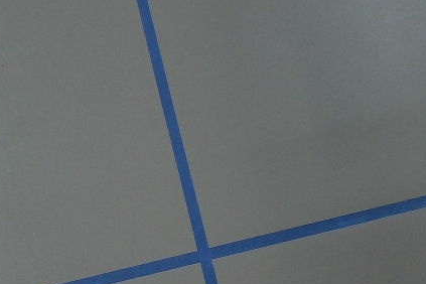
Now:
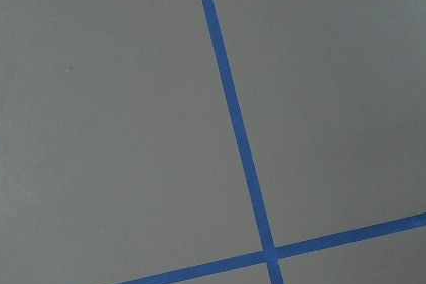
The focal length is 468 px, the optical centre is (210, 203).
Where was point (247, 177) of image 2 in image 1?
[182, 179]
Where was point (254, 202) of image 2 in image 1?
[189, 204]
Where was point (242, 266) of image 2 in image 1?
[177, 266]
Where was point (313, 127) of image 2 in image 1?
[247, 130]
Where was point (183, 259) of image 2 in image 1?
[118, 260]
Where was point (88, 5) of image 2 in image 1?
[21, 2]
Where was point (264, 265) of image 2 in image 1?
[199, 265]
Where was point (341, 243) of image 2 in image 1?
[273, 243]
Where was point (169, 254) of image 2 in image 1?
[104, 255]
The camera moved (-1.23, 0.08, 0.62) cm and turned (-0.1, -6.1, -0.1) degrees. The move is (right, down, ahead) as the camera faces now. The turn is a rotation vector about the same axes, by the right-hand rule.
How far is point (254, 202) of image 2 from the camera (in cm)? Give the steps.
In image 1: (189, 204)
Lens distortion: small
Corrected for the turn = (189, 204) rotated by (0.1, 6.1, 0.1) degrees = (239, 203)
Disparity in x = 239 - 254 = -15 px
Pixels from centre = 239 - 210 = 29 px
Depth = (focal length · move right - pixels from centre · move ahead) / disparity = (468 · (-1.23) - 29 · 0.62) / (-15) = (-575.64 - 17.98) / (-15) = -593.62 / (-15) = 39.6 cm
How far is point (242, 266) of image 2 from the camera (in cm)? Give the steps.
In image 1: (177, 266)
Lens distortion: small
Corrected for the turn = (177, 266) rotated by (0.1, 6.1, 0.1) degrees = (227, 265)
Disparity in x = 227 - 242 = -15 px
Pixels from centre = 227 - 210 = 17 px
Depth = (focal length · move right - pixels from centre · move ahead) / disparity = (468 · (-1.23) - 17 · 0.62) / (-15) = (-575.64 - 10.54) / (-15) = -586.18 / (-15) = 39.1 cm
